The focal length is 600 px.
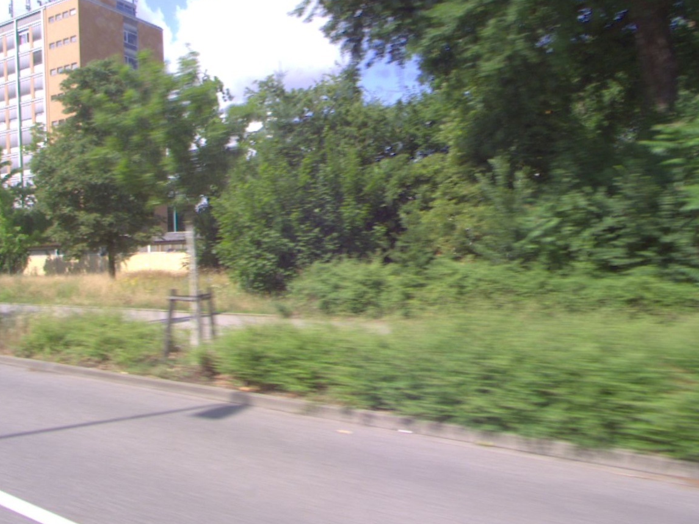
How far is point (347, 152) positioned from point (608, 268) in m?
12.9

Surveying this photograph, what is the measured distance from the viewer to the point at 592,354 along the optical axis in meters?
5.01

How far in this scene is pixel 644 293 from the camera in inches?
409

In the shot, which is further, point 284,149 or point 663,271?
point 284,149

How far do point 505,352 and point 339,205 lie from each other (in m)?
17.0

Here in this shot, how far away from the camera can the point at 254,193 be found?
20241 millimetres

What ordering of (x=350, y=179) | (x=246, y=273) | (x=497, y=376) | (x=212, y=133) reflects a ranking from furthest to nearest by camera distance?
(x=350, y=179), (x=246, y=273), (x=212, y=133), (x=497, y=376)

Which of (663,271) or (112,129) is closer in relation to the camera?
(112,129)

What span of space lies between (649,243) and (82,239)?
26582 mm

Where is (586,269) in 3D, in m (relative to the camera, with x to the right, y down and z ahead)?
(4.90, 0.16, 12.47)

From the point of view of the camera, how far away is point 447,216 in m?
22.8

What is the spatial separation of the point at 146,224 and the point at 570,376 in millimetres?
27937

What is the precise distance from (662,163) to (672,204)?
136cm

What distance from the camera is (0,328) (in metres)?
11.3

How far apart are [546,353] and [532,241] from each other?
7469mm

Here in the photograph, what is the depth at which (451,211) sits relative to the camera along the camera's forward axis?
2325 centimetres

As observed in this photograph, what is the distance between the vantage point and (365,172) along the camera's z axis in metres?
26.8

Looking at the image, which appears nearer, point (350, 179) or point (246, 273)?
point (246, 273)

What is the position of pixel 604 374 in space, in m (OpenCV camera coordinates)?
(1.98, 0.84, 4.68)

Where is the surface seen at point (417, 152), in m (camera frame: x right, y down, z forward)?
(3.15, -4.86, 28.02)

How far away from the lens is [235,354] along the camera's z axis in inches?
288

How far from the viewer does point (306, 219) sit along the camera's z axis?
19807 millimetres

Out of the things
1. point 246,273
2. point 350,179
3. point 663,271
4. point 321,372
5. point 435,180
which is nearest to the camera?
point 321,372
